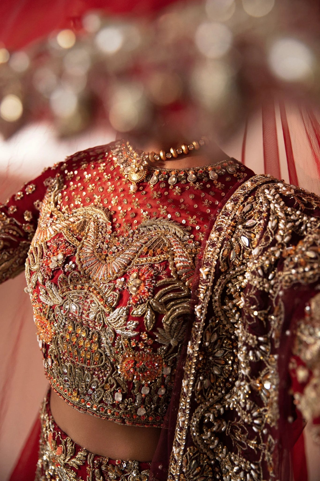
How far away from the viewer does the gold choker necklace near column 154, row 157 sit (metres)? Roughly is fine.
0.78
